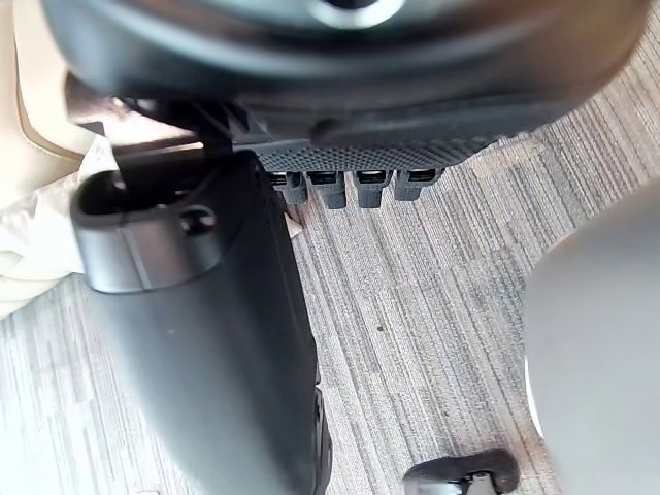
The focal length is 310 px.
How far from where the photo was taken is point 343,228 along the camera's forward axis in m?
0.671

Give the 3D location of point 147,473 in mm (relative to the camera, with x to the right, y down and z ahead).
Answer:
(-516, 606, 837)

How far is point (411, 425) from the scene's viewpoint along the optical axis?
0.593 meters

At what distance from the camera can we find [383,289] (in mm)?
630

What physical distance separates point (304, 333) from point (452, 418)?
23.94 inches

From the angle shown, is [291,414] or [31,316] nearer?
[291,414]

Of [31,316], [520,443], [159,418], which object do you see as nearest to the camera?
[159,418]

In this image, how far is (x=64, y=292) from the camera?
104.9 cm

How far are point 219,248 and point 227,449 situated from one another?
0.128 feet

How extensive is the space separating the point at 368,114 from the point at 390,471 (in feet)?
2.361

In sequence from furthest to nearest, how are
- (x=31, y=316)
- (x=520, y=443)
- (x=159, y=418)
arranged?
(x=31, y=316)
(x=520, y=443)
(x=159, y=418)

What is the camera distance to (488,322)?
1.817 ft

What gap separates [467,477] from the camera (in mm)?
543

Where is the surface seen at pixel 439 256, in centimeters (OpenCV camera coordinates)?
(19.6, 0.9, 59.3)

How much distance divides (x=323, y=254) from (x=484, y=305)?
13.14 inches

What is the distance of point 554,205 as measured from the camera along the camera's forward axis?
53.3 cm

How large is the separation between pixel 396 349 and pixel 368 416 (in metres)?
0.150

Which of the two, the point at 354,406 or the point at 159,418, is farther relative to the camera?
the point at 354,406

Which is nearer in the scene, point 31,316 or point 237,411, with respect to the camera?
point 237,411

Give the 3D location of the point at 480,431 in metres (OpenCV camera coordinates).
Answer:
(0.251, 0.317, 0.548)

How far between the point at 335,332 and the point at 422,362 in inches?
7.26

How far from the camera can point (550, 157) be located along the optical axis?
54.3 centimetres

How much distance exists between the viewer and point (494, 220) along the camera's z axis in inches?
22.19
